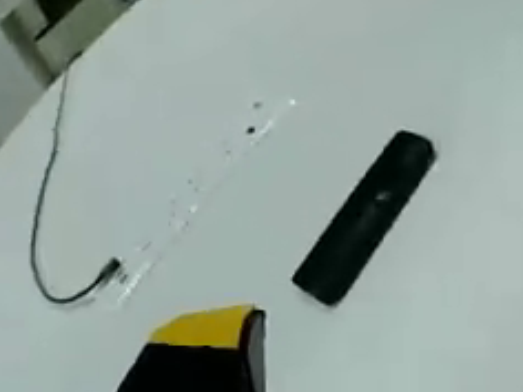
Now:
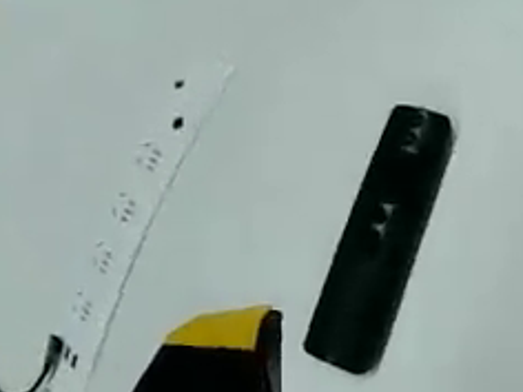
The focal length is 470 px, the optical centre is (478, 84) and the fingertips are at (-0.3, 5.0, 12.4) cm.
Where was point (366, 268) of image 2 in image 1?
[357, 228]
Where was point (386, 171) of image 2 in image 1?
[382, 173]
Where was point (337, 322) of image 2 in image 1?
[325, 262]
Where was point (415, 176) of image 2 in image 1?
[401, 180]
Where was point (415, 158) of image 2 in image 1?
[404, 168]
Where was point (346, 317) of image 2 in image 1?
[333, 260]
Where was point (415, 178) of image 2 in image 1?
[401, 181]
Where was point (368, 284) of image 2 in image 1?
[356, 239]
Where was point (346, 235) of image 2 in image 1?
[345, 208]
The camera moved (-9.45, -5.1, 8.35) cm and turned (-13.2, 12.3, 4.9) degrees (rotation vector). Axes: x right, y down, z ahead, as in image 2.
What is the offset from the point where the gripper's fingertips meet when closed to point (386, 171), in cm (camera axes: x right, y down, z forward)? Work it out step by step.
Same point in image 1: (382, 173)
Lens distortion: small
Corrected for the turn = (382, 173) rotated by (13.2, -12.3, -4.9) degrees = (277, 78)
Disparity in x = 277 − 386 = -109 px
Pixels from centre = 277 − 478 = -201 px
Depth = (focal length × move right − pixels from centre × move ahead) ÷ disparity = (470 × (-9.45) − (-201) × 8.35) ÷ (-109) = (-4441.5 − (-1678.35)) ÷ (-109) = -2763.15 ÷ (-109) = 25.4 cm
Right of the camera ≈ -5.1 cm
Down from the camera ≈ 4.8 cm
Offset = (right, down, depth) − fingertips = (-5.1, 4.8, 25.4) − (-0.3, 5.0, 12.4) = (-4.8, -0.2, 13.0) cm
Between the fingers? no
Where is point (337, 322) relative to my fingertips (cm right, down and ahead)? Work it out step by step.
Same point in image 1: (325, 262)
Lens distortion: large, but it mostly cancels out here
Corrected for the turn = (325, 262) rotated by (13.2, -12.3, -4.9) degrees = (230, 173)
Disparity in y = 173 − 322 = -149 px
Pixels from centre = 173 − 84 = 89 px
Depth = (focal length × move down − pixels from centre × move ahead) ÷ disparity = (470 × (-5.1) − 89 × 8.35) ÷ (-149) = (-2397 − 743.15) ÷ (-149) = -3140.15 ÷ (-149) = 21.1 cm
Right of the camera ≈ -7.2 cm
Down from the camera ≈ 12.2 cm
Offset = (right, down, depth) − fingertips = (-7.2, 12.2, 21.1) − (-0.3, 5.0, 12.4) = (-6.9, 7.2, 8.7) cm
Between the fingers? no
